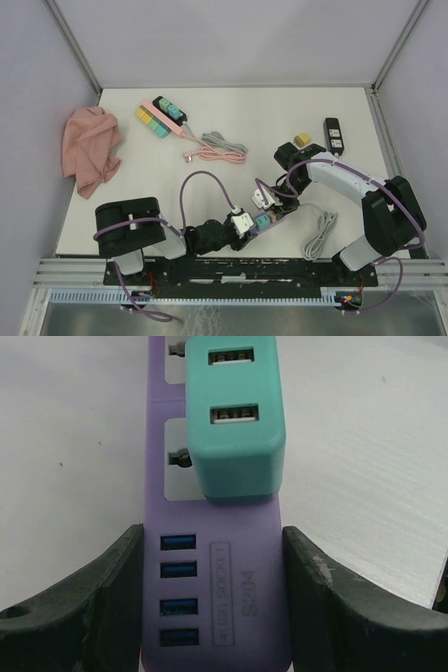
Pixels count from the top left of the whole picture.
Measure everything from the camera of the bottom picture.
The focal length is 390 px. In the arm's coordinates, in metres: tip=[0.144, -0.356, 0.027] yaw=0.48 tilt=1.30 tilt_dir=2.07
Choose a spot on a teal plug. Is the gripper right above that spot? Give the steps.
Teal plug: pixel (232, 412)
Going straight down, the gripper lands at: (218, 534)
Offset right in the image ≈ 0.007 m
Offset up in the image ≈ 0.016 m
Image right, in the arm's axes = (cos(yaw), sin(yaw)) = (cos(0.48), sin(0.48)) = (0.887, 0.462)
Image up, in the arm's axes = (-sin(yaw), cos(yaw)) = (-0.462, 0.887)
Move = offset right × image right + offset up × image up = 0.007 × (0.887, 0.462) + 0.016 × (-0.462, 0.887) = (-0.001, 0.017) m
Target = tip + move = (0.144, -0.356) + (-0.001, 0.017) = (0.143, -0.339) m
Length of the move = √((-0.001)² + 0.017²) = 0.017 m
Lined up (within 0.02 m)? 0.017 < 0.02, so yes
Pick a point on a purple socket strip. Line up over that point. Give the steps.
Purple socket strip: pixel (214, 611)
Going straight down, the gripper lands at: (218, 534)
Offset right in the image ≈ -0.001 m
Offset up in the image ≈ -0.030 m
Image right, in the arm's axes = (cos(yaw), sin(yaw)) = (cos(0.48), sin(0.48)) = (0.887, 0.462)
Image up, in the arm's axes = (-sin(yaw), cos(yaw)) = (-0.462, 0.887)
Move = offset right × image right + offset up × image up = -0.001 × (0.887, 0.462) + (-0.030) × (-0.462, 0.887) = (0.013, -0.027) m
Target = tip + move = (0.144, -0.356) + (0.013, -0.027) = (0.157, -0.383) m
Length of the move = √(0.013² + (-0.027)²) = 0.030 m
Already lined up (within 0.02 m)? 0.030 ≥ 0.02, so no
